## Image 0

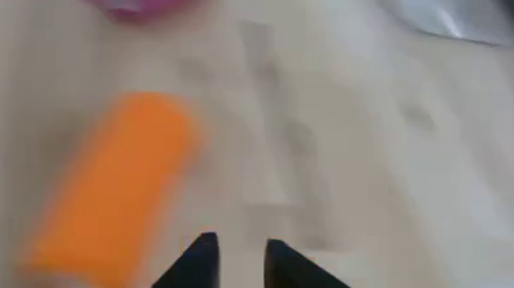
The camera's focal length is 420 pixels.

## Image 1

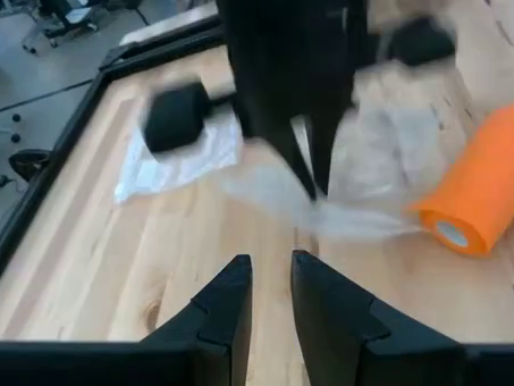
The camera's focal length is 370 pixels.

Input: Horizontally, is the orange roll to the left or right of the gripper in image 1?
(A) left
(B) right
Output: B
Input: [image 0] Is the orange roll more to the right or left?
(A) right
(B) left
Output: B
